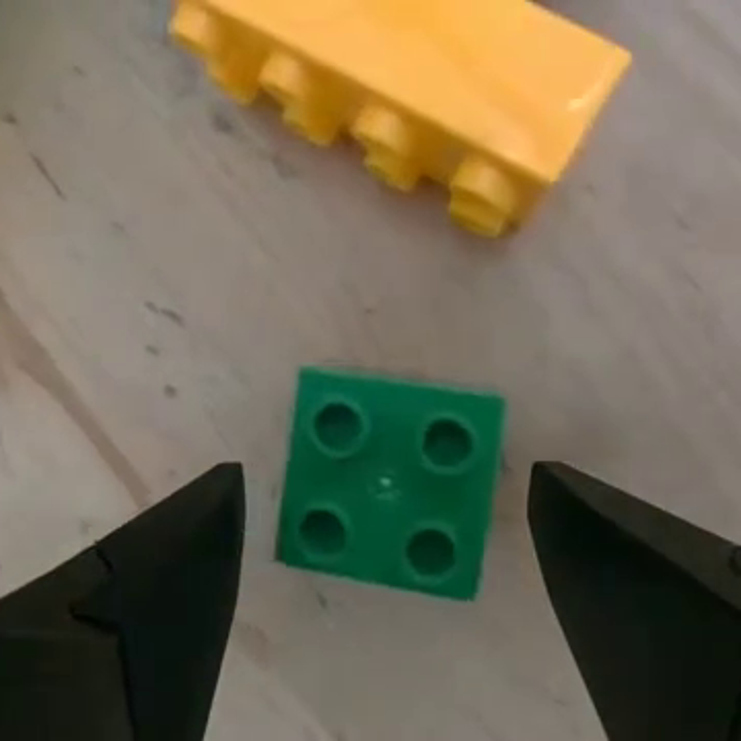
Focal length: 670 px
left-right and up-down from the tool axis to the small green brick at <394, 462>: 0.0 inches right, then 0.3 inches up
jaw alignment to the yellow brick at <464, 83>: 0.3 inches right, then 2.4 inches up
